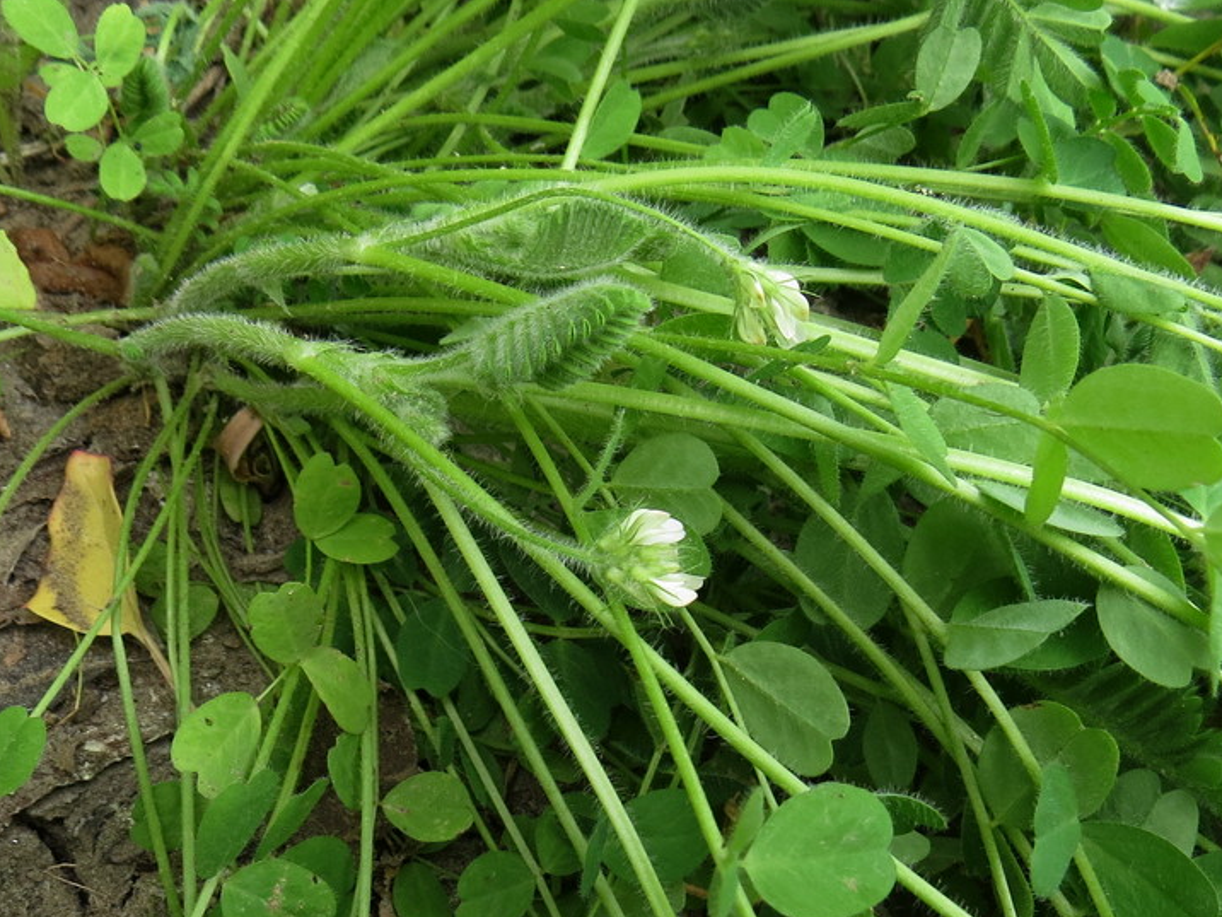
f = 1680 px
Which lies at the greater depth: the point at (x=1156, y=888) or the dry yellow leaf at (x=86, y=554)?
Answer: The dry yellow leaf at (x=86, y=554)
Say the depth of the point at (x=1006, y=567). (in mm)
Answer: 184 mm
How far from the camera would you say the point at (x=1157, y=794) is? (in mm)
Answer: 188 mm
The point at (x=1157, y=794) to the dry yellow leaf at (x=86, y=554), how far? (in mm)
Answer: 136 mm
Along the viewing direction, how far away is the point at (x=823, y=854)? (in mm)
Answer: 155 mm
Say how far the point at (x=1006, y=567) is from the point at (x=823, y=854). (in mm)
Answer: 45 mm
